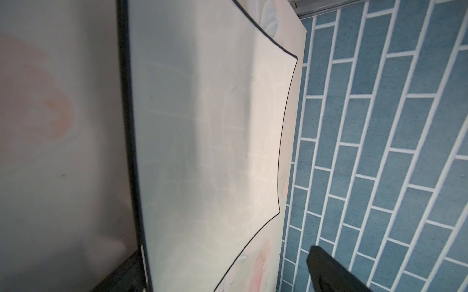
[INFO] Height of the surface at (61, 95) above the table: 0 millimeters
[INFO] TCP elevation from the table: 45 millimeters
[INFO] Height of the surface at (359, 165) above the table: 119 millimeters
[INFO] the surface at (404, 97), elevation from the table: 158 millimeters
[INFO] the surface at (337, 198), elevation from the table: 94 millimeters
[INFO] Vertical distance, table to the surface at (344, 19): 49 millimeters
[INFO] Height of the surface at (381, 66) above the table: 116 millimeters
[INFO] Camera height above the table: 90 millimeters
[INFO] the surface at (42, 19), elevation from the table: 0 millimeters
